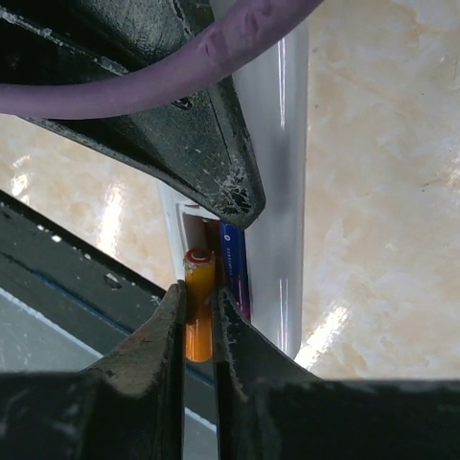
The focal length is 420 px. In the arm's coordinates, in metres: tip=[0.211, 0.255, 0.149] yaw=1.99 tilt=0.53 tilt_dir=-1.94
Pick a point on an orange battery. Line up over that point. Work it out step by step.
Orange battery: pixel (197, 317)
Where the gripper would land: (201, 289)
Error right in the image: about 0.003 m
Error up in the image: about -0.003 m
Image right, in the arm's axes = (cos(yaw), sin(yaw)) = (cos(1.99), sin(1.99)) = (-0.407, 0.913)
Image up, in the arm's axes = (-sin(yaw), cos(yaw)) = (-0.913, -0.407)
Move = error right * image right + error up * image up = 0.003 * (-0.407, 0.913) + (-0.003) * (-0.913, -0.407) = (0.002, 0.004) m
New position = tip + move = (0.211, 0.255) + (0.002, 0.004) = (0.213, 0.259) m
Length of the move = sqrt(0.002^2 + 0.004^2) = 0.004 m
Already lined up (within 0.02 m)? 0.004 < 0.02, so yes
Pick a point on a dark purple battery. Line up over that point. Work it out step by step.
Dark purple battery: pixel (234, 269)
Where the gripper would land: (201, 289)
Error right in the image: about 0.013 m
Error up in the image: about 0.014 m
Image right, in the arm's axes = (cos(yaw), sin(yaw)) = (cos(1.99), sin(1.99)) = (-0.407, 0.913)
Image up, in the arm's axes = (-sin(yaw), cos(yaw)) = (-0.913, -0.407)
Move = error right * image right + error up * image up = 0.013 * (-0.407, 0.913) + 0.014 * (-0.913, -0.407) = (-0.018, 0.006) m
New position = tip + move = (0.211, 0.255) + (-0.018, 0.006) = (0.193, 0.261) m
Length of the move = sqrt((-0.018)^2 + 0.006^2) = 0.019 m
Already lined up (within 0.02 m)? 0.019 < 0.02, so yes
